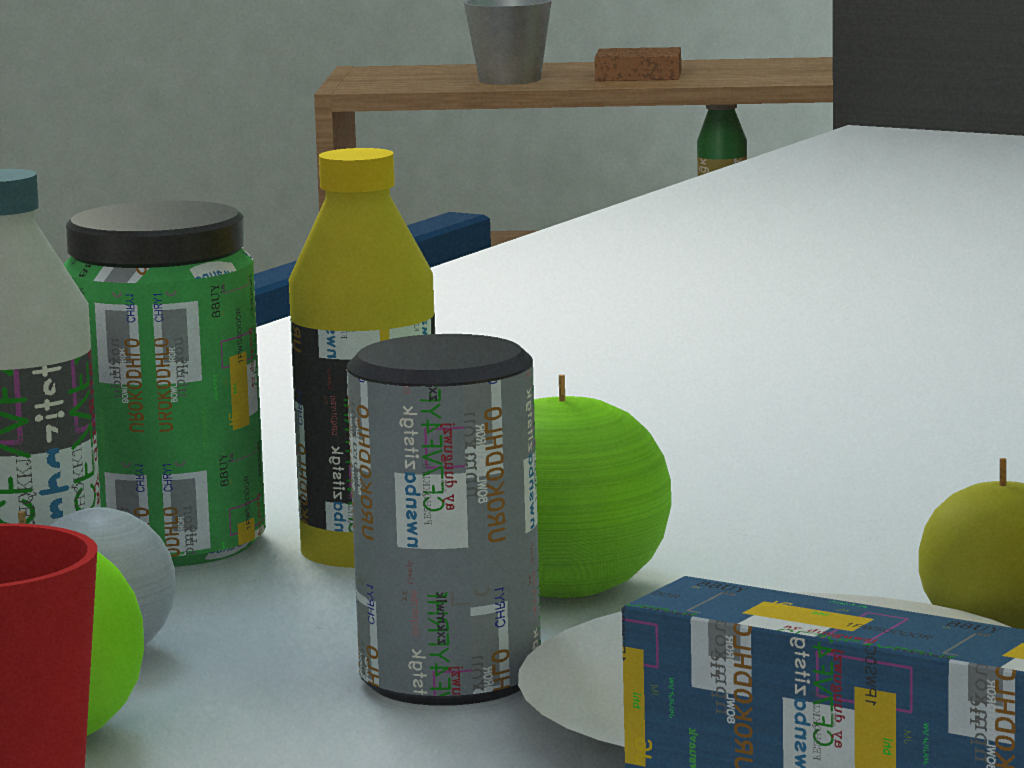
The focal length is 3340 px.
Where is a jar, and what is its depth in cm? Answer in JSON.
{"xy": [174, 370], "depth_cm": 133.8}
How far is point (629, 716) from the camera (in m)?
1.015
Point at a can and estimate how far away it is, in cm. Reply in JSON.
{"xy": [444, 516], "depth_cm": 116.2}
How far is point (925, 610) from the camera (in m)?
1.220
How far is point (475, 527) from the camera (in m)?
1.165
